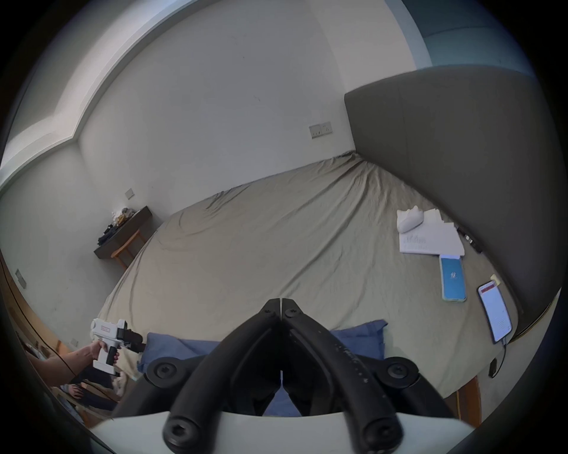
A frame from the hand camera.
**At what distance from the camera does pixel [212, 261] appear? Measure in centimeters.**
Looks like 66.5 cm.

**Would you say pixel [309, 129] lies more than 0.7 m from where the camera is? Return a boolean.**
true

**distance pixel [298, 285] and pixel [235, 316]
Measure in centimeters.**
Best guess: 20.2 cm.

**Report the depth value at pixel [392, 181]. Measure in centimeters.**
I'd say 71.5 cm.

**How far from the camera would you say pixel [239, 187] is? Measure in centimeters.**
That's 141.5 cm.

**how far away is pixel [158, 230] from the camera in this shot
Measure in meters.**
1.358 m from the camera.

